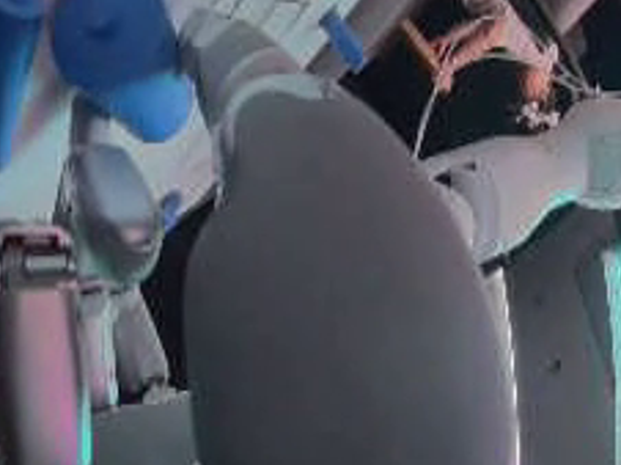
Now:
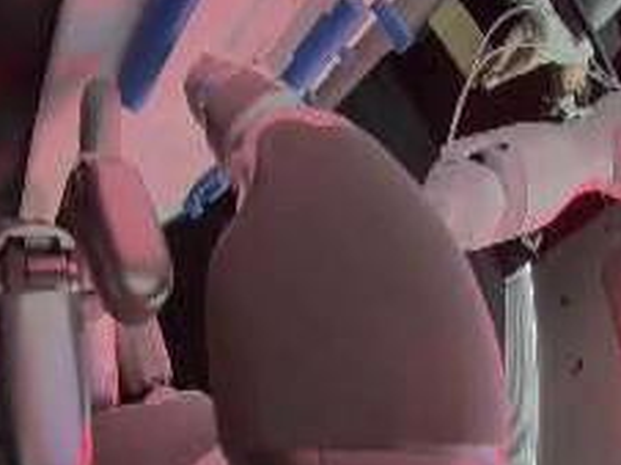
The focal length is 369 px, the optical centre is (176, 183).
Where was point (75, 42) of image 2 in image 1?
out of view
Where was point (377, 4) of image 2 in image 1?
[327, 19]
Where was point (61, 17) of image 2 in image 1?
out of view
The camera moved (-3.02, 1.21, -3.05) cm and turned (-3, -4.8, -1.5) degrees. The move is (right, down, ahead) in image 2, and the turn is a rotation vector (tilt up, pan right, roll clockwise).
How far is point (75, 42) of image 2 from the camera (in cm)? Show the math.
In image 1: out of view, so can't triangulate
Estimated depth ≈ 11.5 cm
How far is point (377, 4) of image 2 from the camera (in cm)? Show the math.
In image 1: (327, 19)
Lens distortion: too large to triangulate
Estimated depth ≈ 26.6 cm
